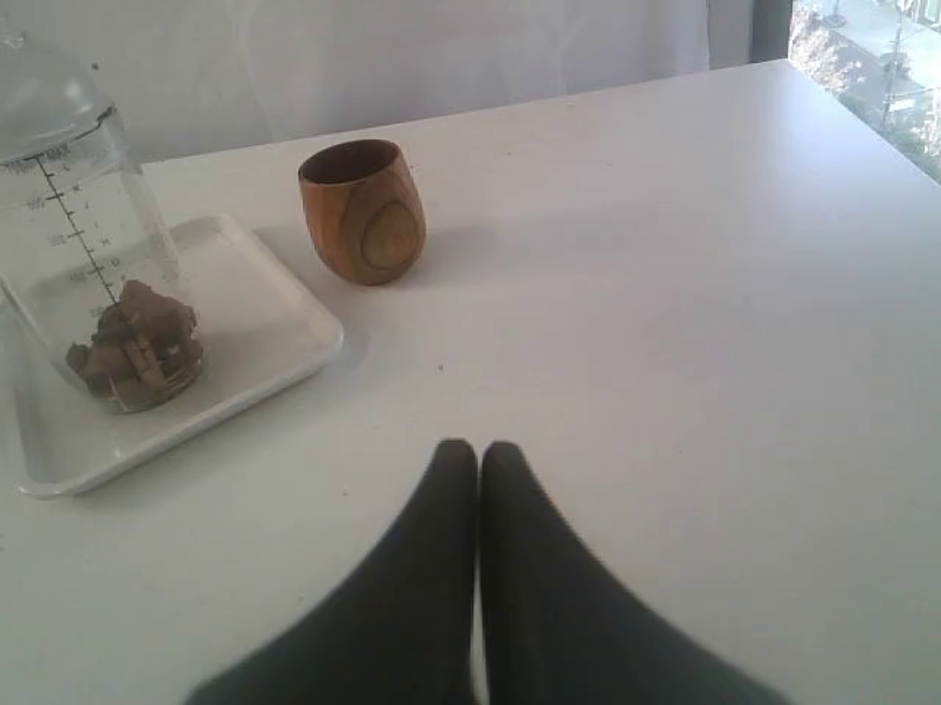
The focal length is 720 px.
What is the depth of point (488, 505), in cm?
9.5
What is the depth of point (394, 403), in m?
0.394
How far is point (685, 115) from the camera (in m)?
0.648
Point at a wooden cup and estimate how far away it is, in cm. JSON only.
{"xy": [363, 212], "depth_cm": 47.0}
